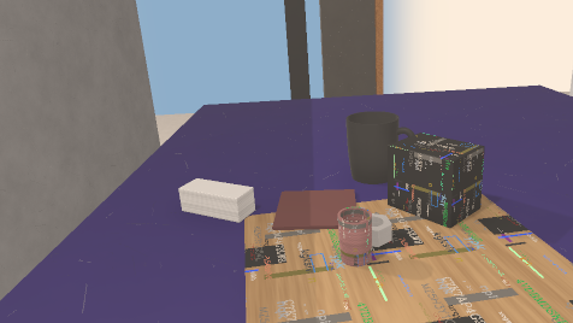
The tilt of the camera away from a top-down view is 70 deg.
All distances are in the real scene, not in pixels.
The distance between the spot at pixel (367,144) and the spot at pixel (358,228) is 21cm.
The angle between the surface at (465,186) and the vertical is 0 deg.
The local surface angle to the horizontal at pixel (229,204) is 89 deg.
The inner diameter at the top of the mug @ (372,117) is 7cm.
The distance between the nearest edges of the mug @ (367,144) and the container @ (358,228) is 18cm.
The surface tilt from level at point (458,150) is 1 deg.
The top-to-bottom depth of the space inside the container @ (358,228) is 4cm.
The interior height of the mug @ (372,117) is 9cm.
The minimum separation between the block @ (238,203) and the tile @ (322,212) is 3cm.
